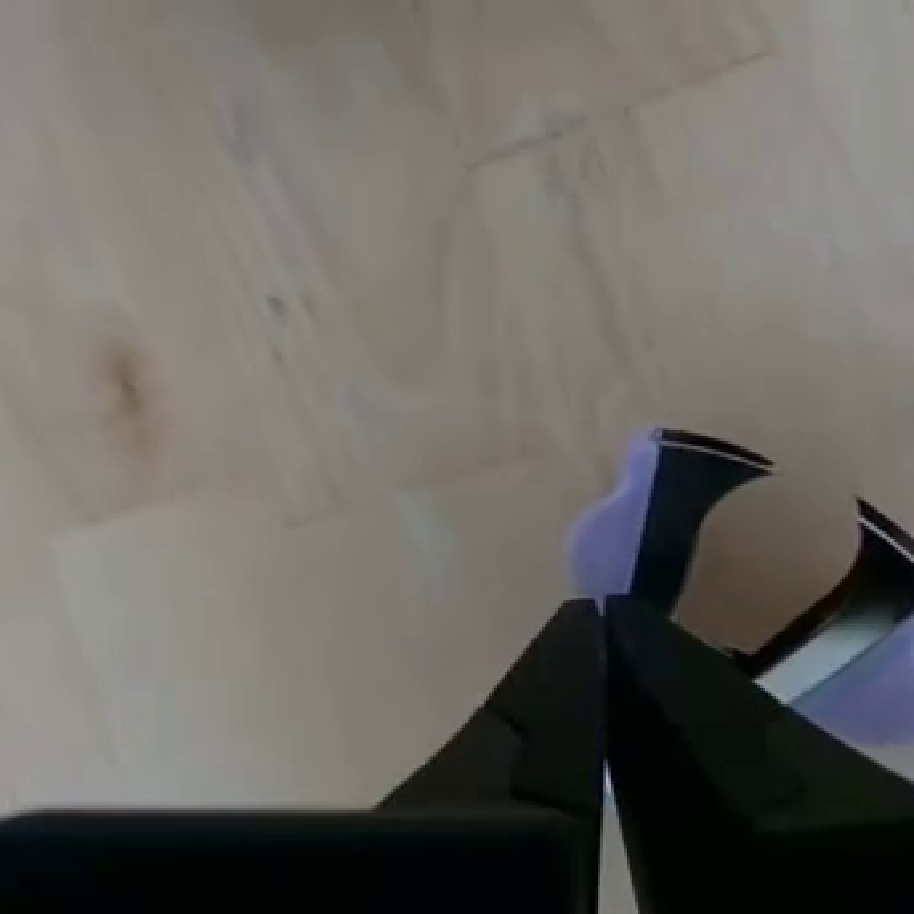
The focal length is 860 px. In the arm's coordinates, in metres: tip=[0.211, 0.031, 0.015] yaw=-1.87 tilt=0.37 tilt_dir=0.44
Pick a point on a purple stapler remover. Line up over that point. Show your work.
Purple stapler remover: at (886, 678)
Where the gripper would land: (620, 591)
Error right in the image: about 0.038 m
Error up in the image: about -0.010 m
Image right, in the arm's axes = (cos(yaw), sin(yaw)) = (cos(-1.87), sin(-1.87)) = (-0.295, -0.956)
Image up, in the arm's axes = (-sin(yaw), cos(yaw)) = (0.956, -0.295)
Move = error right * image right + error up * image up = 0.038 * (-0.295, -0.956) + (-0.010) * (0.956, -0.295) = (-0.021, -0.033) m
Target = tip + move = (0.211, 0.031) + (-0.021, -0.033) = (0.190, -0.002) m
Distance to move = sqrt((-0.021)^2 + (-0.033)^2) = 0.039 m
Lined up already (within 0.02 m)? 0.039 >= 0.02, so no
